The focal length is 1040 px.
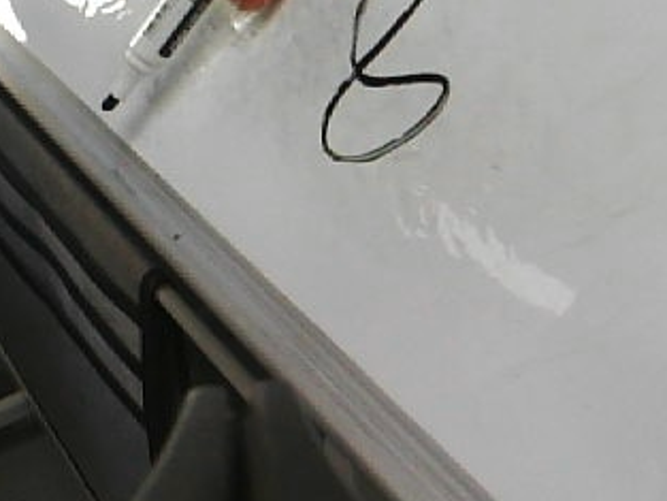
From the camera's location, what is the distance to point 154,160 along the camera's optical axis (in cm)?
39.1

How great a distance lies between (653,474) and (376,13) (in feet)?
0.539

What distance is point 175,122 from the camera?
0.389 metres

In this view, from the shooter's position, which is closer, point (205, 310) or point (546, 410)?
point (546, 410)

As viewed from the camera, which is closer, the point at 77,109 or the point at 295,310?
the point at 295,310

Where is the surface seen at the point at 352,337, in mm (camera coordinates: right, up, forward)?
(5, -25, 310)

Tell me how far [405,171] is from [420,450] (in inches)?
3.26

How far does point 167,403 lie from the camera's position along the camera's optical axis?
42.1 cm

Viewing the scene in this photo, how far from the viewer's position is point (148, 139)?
0.397 meters

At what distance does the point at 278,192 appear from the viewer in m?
0.346

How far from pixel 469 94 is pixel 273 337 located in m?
0.094

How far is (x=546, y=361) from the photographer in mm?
275

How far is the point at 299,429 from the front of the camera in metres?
0.099

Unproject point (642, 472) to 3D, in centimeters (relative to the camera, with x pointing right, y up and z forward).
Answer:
(7.1, -5.1, 25.6)

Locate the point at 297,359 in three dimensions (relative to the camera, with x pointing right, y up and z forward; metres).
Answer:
(-0.011, -0.032, 0.314)

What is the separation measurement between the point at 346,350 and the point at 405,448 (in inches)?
1.47

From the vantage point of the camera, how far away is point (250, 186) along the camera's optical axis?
35.5 centimetres

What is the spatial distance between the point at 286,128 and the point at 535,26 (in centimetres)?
9.2

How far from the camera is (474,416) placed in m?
0.281

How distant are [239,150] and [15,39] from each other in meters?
0.177

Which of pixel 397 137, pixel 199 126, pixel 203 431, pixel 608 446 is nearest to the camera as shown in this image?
pixel 203 431

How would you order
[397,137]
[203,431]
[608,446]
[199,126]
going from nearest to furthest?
[203,431]
[608,446]
[397,137]
[199,126]
